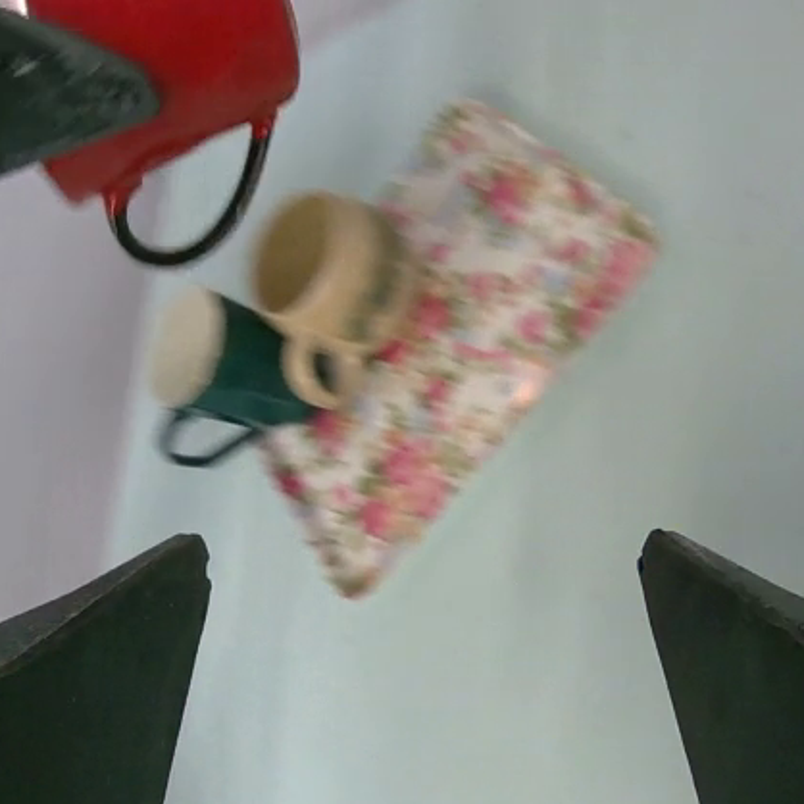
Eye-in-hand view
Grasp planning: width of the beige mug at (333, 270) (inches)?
3.8 inches
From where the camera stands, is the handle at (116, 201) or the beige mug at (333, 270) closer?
the handle
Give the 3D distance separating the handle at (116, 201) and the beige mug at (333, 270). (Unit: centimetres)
20.6 centimetres
